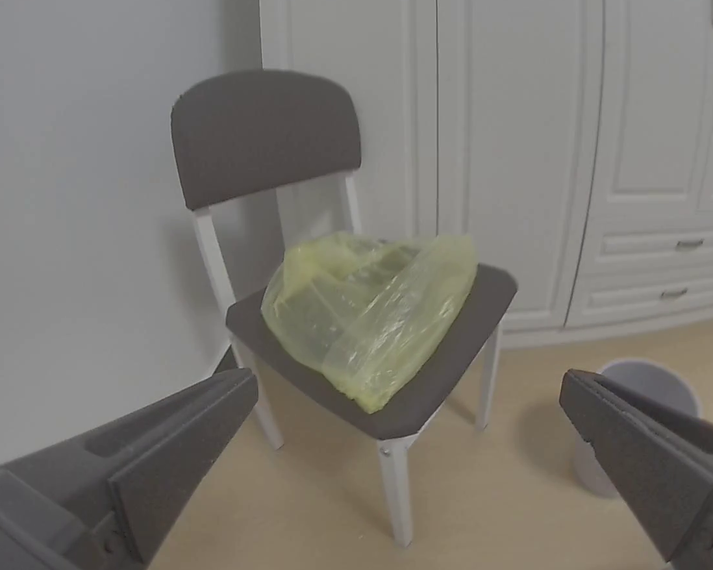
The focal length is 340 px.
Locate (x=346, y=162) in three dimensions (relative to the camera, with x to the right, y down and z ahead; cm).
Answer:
(-2.5, -25.1, 66.8)

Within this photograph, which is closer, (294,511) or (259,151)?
(259,151)

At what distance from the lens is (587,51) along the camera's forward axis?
0.517m

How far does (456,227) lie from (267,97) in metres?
0.524

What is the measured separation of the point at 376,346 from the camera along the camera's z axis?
0.361 m

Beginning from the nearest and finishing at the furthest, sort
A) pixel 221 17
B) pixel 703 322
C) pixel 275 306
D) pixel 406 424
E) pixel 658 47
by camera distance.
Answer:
pixel 406 424, pixel 275 306, pixel 658 47, pixel 221 17, pixel 703 322

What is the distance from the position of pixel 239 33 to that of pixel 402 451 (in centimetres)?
115.1

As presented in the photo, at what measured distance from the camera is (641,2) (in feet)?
1.373

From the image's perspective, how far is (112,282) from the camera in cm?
57.5

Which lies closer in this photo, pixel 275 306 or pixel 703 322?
pixel 275 306

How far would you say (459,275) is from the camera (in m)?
0.433

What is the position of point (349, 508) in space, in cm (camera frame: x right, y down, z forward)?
(-2.8, 47.1, 66.6)

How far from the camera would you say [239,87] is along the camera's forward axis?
0.468m

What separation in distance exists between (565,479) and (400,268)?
61.7 cm

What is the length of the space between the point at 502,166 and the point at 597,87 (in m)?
0.304

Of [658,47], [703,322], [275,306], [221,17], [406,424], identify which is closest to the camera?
[406,424]

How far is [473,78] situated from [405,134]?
19.7cm

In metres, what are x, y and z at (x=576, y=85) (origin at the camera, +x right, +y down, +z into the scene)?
(0.494, -0.435, 0.564)

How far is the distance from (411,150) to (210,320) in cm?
68.9

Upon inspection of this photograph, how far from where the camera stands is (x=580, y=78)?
1.818 feet

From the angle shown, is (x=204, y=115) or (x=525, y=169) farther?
(x=525, y=169)

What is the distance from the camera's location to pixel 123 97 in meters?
0.522

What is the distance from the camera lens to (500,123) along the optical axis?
643 mm
